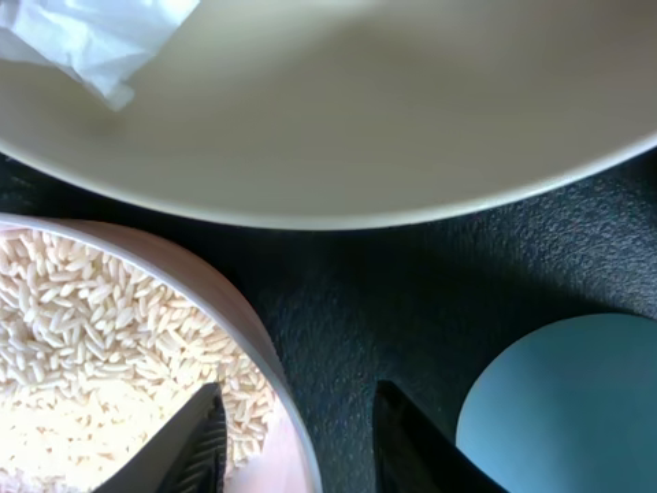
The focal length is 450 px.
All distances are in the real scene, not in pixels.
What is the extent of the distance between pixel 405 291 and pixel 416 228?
0.059 feet

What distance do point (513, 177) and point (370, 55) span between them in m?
0.051

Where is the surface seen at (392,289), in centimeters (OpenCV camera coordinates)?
(1.7, 1.2, 12.5)

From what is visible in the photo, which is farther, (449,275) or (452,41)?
(449,275)

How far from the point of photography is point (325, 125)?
0.090 meters

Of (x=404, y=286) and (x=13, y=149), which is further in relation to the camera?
(x=404, y=286)

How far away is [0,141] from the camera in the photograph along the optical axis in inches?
2.51

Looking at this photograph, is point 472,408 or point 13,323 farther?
point 472,408

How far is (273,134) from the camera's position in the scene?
87mm

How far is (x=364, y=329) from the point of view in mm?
127

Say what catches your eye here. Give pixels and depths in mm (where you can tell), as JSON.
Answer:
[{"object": "small pink bowl", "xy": [262, 329]}, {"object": "white rice", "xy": [43, 341], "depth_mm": 105}, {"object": "blue cup", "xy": [587, 397], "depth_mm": 106}]

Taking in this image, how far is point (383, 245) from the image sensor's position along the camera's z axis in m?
0.121

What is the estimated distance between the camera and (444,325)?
12.8 centimetres

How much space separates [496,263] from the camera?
12.3cm

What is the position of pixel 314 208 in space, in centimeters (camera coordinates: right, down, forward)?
(-0.2, -0.6, 7.0)

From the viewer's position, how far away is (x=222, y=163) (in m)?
0.077

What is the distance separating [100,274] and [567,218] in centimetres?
11.9
